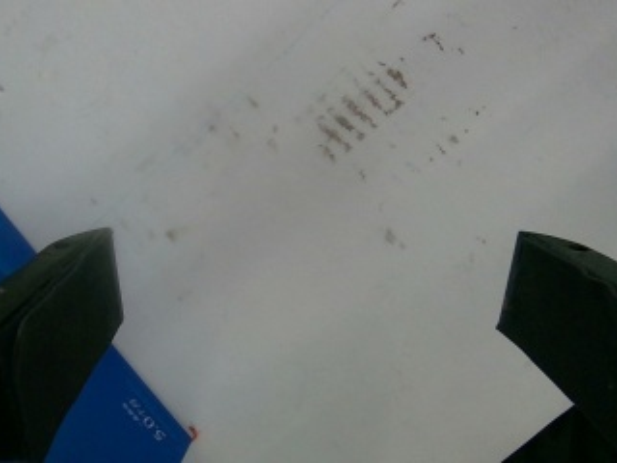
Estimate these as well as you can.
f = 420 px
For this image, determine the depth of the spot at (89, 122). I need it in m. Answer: 0.269 meters.
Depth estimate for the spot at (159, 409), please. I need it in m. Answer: 0.267 meters.
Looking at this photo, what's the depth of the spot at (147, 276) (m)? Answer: 0.273 meters.
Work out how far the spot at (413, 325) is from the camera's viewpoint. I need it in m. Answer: 0.282 meters.
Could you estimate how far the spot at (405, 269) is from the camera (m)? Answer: 0.281 meters.
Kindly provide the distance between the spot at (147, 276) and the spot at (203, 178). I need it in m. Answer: 0.076 meters.
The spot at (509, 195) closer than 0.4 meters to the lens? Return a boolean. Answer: True
